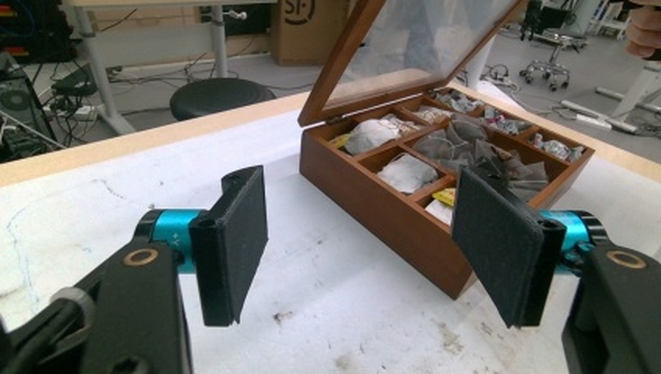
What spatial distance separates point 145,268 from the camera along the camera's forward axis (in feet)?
0.21

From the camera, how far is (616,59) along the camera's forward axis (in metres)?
3.55

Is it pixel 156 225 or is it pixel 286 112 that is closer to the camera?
pixel 156 225

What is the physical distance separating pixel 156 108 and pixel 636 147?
9.119ft

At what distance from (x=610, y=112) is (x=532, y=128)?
2.69m

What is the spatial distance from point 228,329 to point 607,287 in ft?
0.68

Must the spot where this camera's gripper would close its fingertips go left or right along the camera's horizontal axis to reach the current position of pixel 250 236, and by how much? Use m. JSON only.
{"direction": "left", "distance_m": 0.032}

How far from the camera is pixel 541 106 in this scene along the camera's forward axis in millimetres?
2330

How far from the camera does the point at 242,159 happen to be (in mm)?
368

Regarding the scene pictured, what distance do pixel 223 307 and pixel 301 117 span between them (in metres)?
0.26

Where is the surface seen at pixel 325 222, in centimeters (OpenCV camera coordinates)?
(-0.5, 3.1, 30.4)

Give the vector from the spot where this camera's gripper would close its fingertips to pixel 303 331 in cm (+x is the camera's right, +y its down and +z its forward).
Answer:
(-2.8, 9.3, 11.0)

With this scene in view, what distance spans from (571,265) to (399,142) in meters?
0.26

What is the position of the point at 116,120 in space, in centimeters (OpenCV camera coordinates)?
(-97.5, -30.2, 152.7)

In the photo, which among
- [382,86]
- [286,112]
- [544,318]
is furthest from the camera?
[286,112]

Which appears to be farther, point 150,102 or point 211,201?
point 150,102

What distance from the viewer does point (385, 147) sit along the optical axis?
12.51 inches

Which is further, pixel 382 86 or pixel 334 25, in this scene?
pixel 334 25

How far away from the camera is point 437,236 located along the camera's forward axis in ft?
0.79

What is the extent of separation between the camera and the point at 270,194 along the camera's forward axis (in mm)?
327

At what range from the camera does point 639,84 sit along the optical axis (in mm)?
2193

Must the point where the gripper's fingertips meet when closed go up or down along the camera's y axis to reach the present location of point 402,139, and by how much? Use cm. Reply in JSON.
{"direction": "up", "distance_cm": 4.9}

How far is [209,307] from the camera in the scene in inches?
3.13

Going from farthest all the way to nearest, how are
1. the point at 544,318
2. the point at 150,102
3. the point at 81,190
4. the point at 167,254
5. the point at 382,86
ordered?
the point at 150,102, the point at 382,86, the point at 81,190, the point at 544,318, the point at 167,254

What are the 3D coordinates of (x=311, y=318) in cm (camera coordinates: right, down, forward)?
(-1.3, 8.9, 22.9)

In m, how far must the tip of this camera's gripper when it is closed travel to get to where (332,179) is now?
0.20

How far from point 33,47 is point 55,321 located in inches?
111.23
